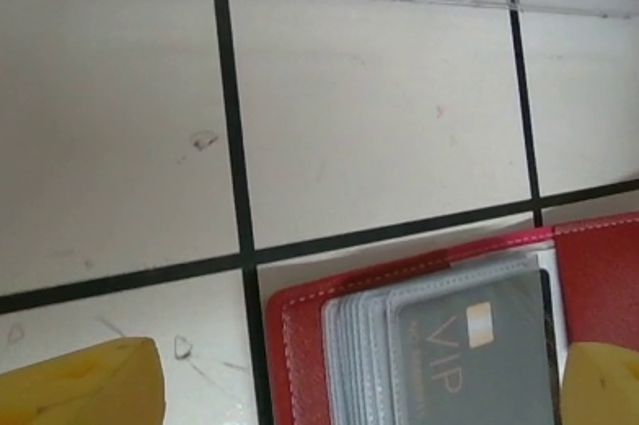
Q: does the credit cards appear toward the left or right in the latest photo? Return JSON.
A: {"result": "right"}
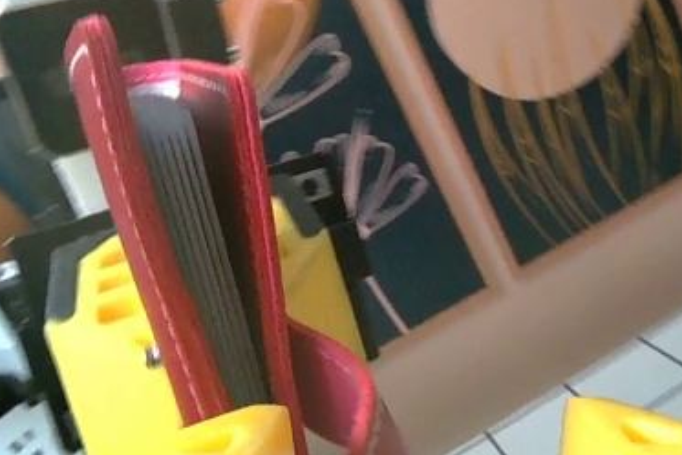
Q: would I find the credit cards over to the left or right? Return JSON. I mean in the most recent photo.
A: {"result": "left"}
